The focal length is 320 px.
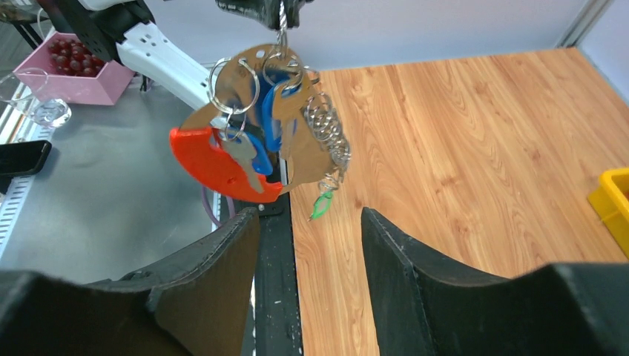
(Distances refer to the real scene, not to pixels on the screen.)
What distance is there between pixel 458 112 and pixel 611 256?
13.48 inches

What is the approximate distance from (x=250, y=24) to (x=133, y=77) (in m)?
0.297

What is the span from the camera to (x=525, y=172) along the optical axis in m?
0.569

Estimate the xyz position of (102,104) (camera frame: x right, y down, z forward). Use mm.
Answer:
(-450, -154, 680)

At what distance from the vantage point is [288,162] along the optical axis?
185 mm

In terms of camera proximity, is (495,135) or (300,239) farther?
(495,135)

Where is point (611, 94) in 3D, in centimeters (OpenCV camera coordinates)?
(63.3, -17.2, 66.5)

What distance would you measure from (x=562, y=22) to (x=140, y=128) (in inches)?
38.56

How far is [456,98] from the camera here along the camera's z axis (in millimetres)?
671

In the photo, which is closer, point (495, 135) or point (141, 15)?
point (141, 15)

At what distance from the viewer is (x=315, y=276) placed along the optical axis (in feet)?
1.579

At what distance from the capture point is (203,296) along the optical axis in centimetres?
7.5

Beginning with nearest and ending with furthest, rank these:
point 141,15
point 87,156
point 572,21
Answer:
point 141,15
point 87,156
point 572,21

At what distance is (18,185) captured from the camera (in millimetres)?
576

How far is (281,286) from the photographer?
0.473 m

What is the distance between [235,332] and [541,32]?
956mm

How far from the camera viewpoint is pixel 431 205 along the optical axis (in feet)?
1.770

